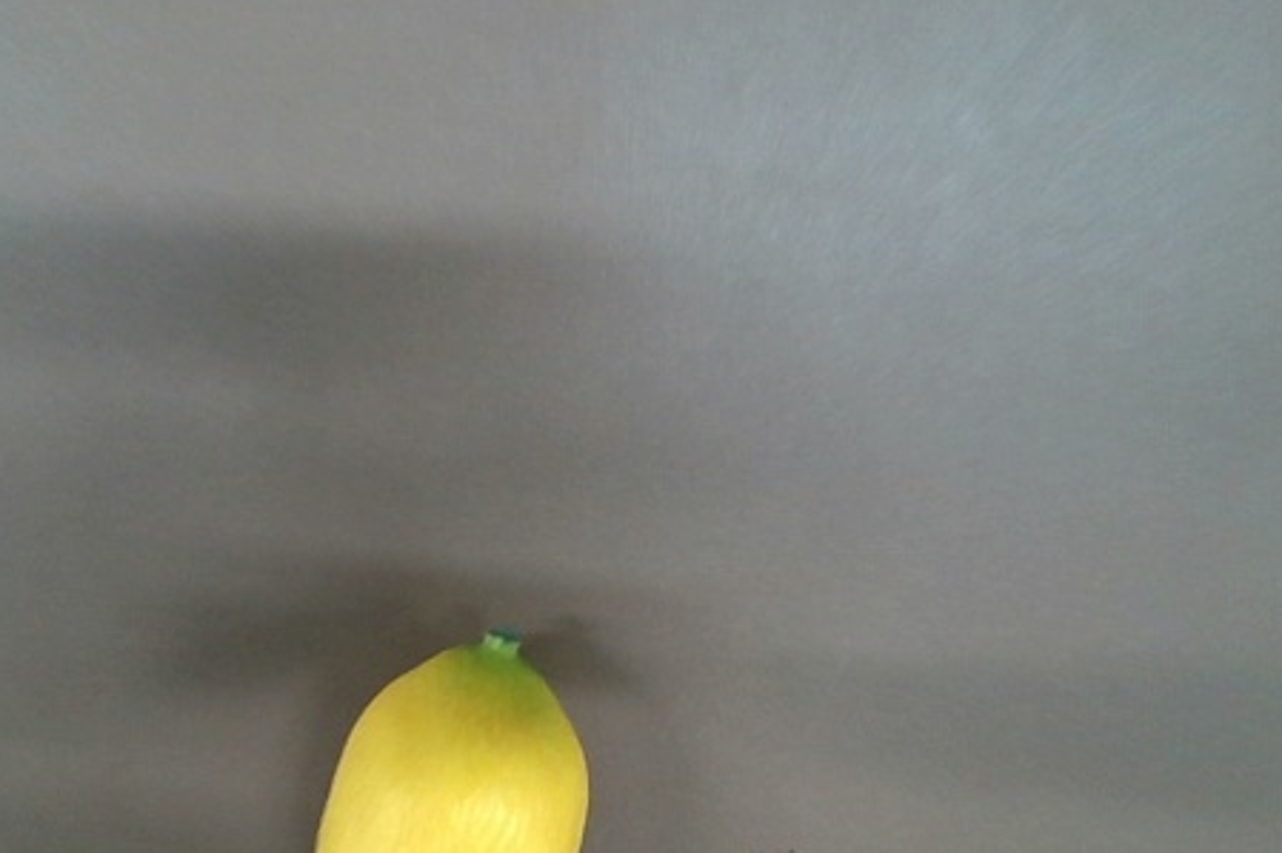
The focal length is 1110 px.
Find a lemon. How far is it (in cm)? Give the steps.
Position in the image: (455, 803)
Edge pixels: (332, 788), (579, 850)
Apparent size = sqrt((579 - 332)^2 + (850 - 788)^2) = 255 px
Actual size: about 5.6 cm
Depth = focal length * actual size / apparent size = 1110 * 5.6 / 255 = 24.4 cm
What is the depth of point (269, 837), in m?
0.302
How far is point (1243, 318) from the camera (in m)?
0.242
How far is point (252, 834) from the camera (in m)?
0.302
